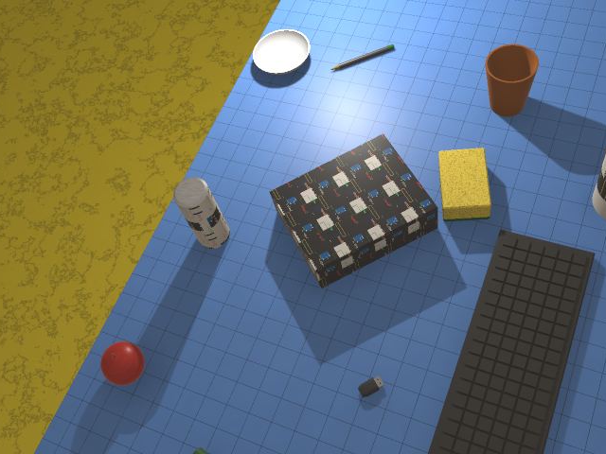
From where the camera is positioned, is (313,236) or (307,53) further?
(307,53)

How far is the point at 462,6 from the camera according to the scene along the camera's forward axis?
51.89 inches

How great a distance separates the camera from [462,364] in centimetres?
97.8

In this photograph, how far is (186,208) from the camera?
3.414 ft

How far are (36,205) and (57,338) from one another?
18.39 inches

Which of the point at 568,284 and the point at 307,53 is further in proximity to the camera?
the point at 307,53

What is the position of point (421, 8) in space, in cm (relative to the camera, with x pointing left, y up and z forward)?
(-21.6, 39.9, 133.3)

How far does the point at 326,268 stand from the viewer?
103.9 centimetres

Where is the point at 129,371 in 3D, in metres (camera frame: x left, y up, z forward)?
(0.246, -0.205, 1.017)

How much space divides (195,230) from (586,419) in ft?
1.96

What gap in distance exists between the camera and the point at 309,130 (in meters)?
1.24

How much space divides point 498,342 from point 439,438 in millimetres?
151

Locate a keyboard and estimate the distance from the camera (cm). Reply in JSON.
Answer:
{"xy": [514, 349], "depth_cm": 97.7}

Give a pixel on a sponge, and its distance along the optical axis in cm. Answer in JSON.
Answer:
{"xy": [464, 184], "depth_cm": 108.6}

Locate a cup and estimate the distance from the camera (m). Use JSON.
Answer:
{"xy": [510, 69], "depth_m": 1.167}

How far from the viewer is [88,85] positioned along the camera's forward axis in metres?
2.42

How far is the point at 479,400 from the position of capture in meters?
0.95

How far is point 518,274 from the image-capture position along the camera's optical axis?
1.03 metres

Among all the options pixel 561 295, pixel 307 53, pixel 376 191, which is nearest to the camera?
pixel 561 295

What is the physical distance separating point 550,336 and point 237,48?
65.93 inches

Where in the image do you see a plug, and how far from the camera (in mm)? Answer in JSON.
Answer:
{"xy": [370, 386], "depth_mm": 987}
